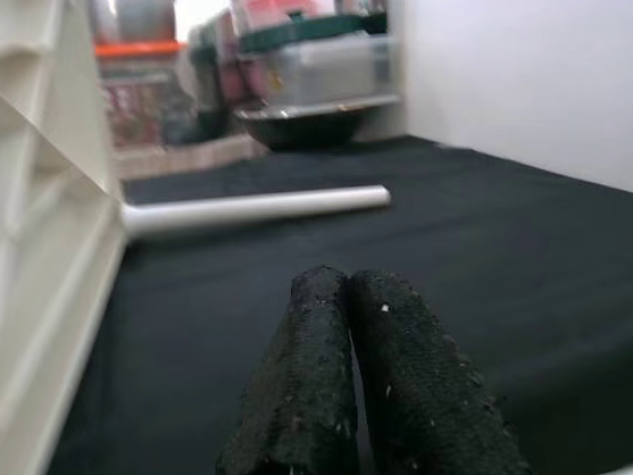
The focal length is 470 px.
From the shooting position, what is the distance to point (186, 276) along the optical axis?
46.1 cm

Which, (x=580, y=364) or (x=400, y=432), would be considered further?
(x=580, y=364)

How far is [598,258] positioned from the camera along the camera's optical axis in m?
0.47

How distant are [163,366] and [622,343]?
1.096ft

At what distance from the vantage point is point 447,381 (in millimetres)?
63

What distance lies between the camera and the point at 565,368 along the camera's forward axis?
32.1 centimetres

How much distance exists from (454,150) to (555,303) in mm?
568

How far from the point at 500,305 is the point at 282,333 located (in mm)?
367

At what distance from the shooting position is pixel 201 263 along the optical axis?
48.7 centimetres

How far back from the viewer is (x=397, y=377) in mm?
66

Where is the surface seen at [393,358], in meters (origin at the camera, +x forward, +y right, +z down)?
(0.069, 0.011, 0.018)

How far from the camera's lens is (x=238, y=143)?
3.570 ft

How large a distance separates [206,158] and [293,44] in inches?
12.54

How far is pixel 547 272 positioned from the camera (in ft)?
1.47

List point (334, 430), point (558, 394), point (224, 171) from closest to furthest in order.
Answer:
point (334, 430) → point (558, 394) → point (224, 171)

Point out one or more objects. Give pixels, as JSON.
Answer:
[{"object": "bowl", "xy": [305, 130]}]

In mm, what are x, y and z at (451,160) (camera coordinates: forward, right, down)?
(847, 245, -139)

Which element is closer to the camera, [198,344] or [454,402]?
[454,402]
